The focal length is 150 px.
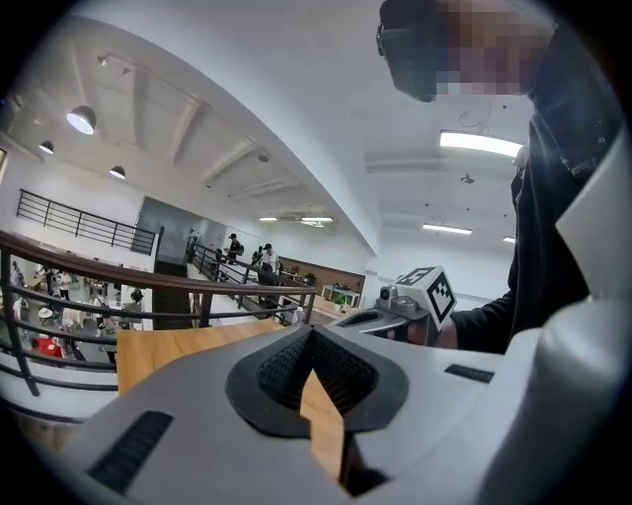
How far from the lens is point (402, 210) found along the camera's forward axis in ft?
10.470

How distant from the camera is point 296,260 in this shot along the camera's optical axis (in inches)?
204.32

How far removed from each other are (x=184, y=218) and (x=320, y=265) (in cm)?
480.7

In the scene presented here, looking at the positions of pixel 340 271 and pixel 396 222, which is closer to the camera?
pixel 396 222

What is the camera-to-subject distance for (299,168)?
1146mm

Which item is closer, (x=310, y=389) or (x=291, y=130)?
(x=310, y=389)

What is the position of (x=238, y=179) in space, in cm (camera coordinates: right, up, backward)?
(-213.2, 216.4, -377.1)

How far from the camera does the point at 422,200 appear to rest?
8.564 feet

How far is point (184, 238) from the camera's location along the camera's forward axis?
162.66 inches

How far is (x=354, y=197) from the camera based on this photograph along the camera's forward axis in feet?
6.331

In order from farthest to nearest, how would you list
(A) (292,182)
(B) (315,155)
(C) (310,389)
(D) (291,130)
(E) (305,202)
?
(E) (305,202), (A) (292,182), (B) (315,155), (D) (291,130), (C) (310,389)

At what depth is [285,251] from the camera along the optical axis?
17.866 feet

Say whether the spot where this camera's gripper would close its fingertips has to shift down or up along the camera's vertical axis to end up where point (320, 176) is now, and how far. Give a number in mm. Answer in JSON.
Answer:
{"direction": "up", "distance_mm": 742}

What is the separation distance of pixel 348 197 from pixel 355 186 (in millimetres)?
302

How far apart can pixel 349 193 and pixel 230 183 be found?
409.4 cm

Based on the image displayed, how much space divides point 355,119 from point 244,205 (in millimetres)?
5165

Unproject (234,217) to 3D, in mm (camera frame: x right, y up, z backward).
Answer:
(-3012, 1419, -5291)

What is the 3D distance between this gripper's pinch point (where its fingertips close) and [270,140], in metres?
1.187

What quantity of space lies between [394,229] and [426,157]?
2.336 metres

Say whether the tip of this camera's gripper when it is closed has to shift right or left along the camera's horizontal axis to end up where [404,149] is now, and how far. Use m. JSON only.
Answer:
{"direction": "right", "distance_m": 1.287}

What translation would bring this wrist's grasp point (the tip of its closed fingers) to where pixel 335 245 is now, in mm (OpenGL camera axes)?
(686, 339, -4510)

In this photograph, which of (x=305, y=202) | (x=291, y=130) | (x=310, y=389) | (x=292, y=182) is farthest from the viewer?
(x=305, y=202)

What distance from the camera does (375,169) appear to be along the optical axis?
223.3cm

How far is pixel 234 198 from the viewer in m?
4.872

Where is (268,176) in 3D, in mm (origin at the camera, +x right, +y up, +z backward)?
(-1112, 1948, -3389)

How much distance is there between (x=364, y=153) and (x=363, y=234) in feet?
4.305

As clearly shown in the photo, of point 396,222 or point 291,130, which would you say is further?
point 396,222
